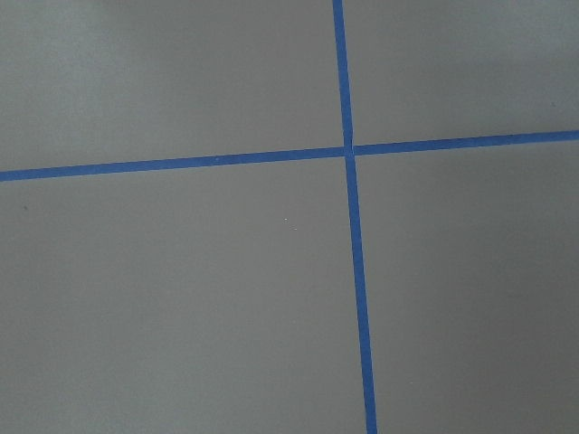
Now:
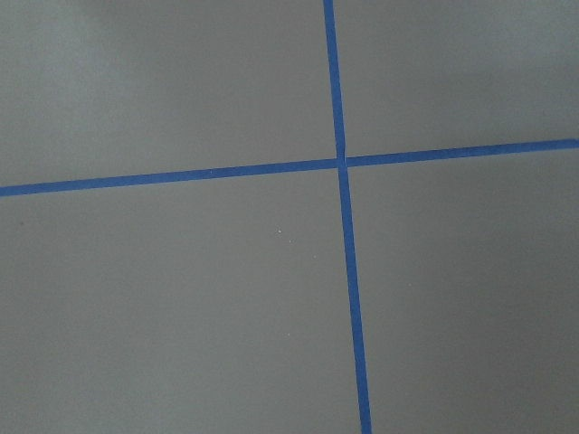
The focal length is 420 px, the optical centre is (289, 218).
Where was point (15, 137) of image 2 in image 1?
[19, 122]
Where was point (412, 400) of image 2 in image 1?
[419, 391]
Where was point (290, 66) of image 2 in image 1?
[298, 53]
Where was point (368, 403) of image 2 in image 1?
[374, 394]
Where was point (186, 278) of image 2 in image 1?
[191, 266]
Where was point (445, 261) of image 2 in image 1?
[453, 251]
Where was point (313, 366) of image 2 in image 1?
[318, 356]
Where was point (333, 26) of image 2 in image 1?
[341, 14]
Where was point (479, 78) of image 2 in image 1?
[488, 67]
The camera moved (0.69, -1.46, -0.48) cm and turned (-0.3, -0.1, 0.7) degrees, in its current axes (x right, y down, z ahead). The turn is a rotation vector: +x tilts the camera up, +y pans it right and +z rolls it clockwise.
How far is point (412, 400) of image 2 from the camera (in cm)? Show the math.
Match in image 1: (419, 391)
Lens distortion: small
With the camera's turn undone = (419, 391) rotated by (0.3, 0.1, -0.7) degrees = (422, 387)
Disparity in y = 387 - 400 = -13 px
Pixels from centre = 387 - 218 = 169 px
Depth = (focal length × move down - pixels from centre × move ahead) / disparity = (420 × (-1.46) - 169 × (-0.48)) / (-13) = (-613.2 - (-81.12)) / (-13) = -532.08 / (-13) = 40.9 cm
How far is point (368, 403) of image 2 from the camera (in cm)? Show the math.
Match in image 1: (374, 394)
Lens distortion: small
With the camera's turn undone = (374, 394) rotated by (0.3, 0.1, -0.7) degrees = (377, 390)
Disparity in y = 390 - 403 = -13 px
Pixels from centre = 390 - 218 = 172 px
Depth = (focal length × move down - pixels from centre × move ahead) / disparity = (420 × (-1.46) - 172 × (-0.48)) / (-13) = (-613.2 - (-82.56)) / (-13) = -530.64 / (-13) = 40.8 cm
